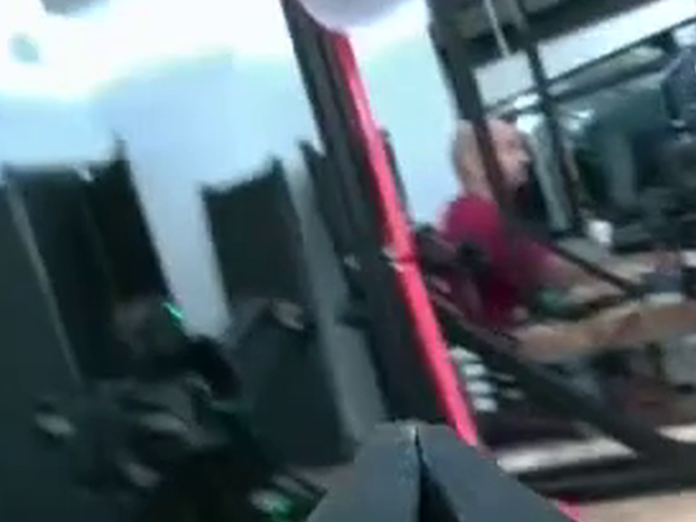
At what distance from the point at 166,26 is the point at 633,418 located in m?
3.972

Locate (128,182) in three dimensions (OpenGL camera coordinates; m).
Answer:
(-1.099, 0.390, -4.223)

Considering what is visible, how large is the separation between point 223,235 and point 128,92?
2.850ft

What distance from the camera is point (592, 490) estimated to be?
0.737m

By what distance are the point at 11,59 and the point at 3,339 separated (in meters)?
1.524

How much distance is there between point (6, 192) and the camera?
129.79 inches

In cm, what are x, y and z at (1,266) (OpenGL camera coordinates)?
(-131.6, -2.3, -316.4)

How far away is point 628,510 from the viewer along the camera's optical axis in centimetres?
69.7

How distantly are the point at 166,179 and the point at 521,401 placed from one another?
3736mm

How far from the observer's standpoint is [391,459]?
0.091 m

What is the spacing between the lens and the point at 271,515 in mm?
910

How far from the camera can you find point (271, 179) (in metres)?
4.179

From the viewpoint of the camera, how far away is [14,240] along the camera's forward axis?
10.645 ft

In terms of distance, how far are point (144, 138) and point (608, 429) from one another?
389.4 cm

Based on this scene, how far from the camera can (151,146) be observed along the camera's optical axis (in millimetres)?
4323

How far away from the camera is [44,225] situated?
133.96 inches

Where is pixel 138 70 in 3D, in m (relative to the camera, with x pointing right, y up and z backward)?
(-1.058, 0.961, -4.303)
